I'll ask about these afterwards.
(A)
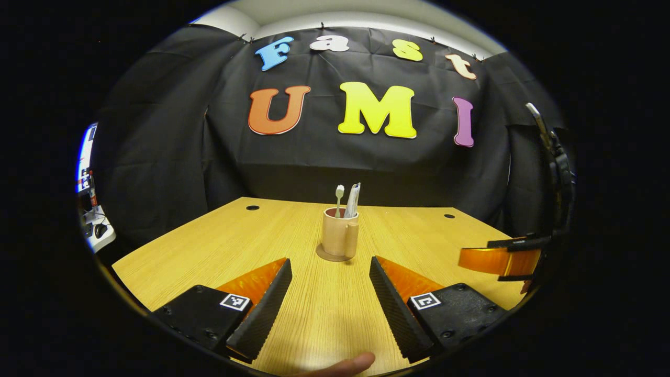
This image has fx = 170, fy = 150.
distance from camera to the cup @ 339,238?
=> The depth is 0.313 m.
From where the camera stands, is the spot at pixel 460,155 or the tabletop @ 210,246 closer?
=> The tabletop @ 210,246 is nearer.
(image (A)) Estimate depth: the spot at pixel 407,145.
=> 0.630 m or so.
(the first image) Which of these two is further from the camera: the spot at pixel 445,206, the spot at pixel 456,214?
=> The spot at pixel 445,206, I'd say.
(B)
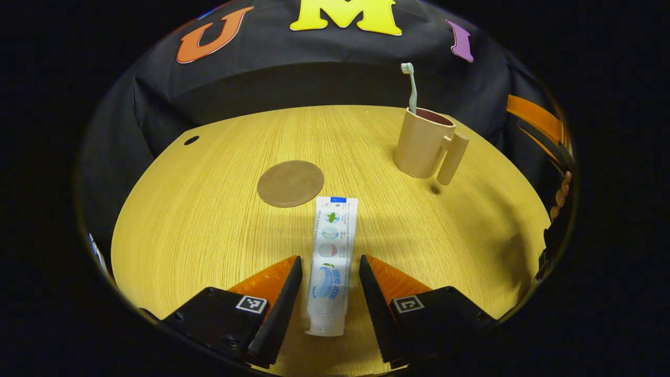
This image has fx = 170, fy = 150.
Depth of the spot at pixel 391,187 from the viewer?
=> Roughly 0.221 m from the viewpoint.
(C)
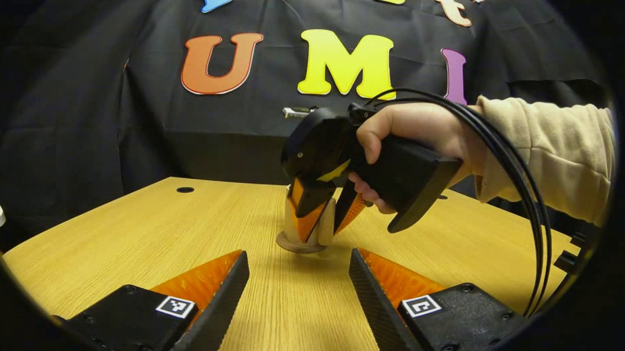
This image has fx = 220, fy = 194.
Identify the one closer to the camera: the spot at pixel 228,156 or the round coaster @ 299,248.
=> I'd say the round coaster @ 299,248.
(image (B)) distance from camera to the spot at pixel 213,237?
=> Around 0.159 m.
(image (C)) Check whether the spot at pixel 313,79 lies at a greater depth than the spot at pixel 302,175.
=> Yes
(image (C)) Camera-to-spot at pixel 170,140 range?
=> That's 0.570 m.
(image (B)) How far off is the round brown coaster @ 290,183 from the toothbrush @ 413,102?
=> I'd say 0.214 m.
